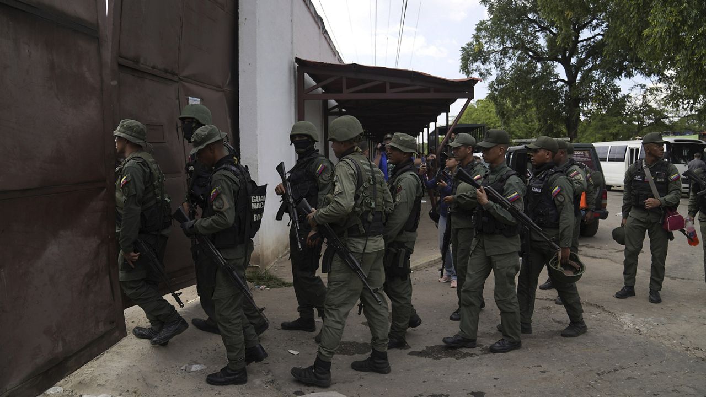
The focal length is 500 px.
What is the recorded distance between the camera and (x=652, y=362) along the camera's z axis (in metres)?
3.88

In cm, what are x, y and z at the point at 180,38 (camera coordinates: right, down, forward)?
(-174, -161, 500)

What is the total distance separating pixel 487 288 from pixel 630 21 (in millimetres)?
13691

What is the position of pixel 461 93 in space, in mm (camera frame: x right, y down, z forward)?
(1884, -1818, 8570)

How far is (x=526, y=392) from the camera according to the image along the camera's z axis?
340 cm

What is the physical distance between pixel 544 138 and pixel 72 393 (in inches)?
168

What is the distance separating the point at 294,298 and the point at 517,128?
34.5 m

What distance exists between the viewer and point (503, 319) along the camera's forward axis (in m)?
4.20

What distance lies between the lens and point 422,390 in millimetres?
3467

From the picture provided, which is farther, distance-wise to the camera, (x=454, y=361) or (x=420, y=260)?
(x=420, y=260)

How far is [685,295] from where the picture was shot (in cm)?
577

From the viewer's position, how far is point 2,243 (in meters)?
2.78

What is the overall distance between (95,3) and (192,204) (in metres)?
1.61

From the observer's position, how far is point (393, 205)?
3941mm

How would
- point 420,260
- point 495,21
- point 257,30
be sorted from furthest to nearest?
1. point 495,21
2. point 420,260
3. point 257,30

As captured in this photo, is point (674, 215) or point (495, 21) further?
point (495, 21)

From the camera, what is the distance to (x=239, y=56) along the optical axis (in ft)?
20.1

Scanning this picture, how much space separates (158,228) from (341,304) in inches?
62.0

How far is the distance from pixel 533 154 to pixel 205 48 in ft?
11.9

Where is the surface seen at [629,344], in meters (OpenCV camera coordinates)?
(2.38, 1.26, 4.27)

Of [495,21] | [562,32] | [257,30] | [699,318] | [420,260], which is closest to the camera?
[699,318]

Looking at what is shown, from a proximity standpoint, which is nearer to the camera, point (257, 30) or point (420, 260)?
point (257, 30)

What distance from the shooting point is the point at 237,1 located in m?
6.20
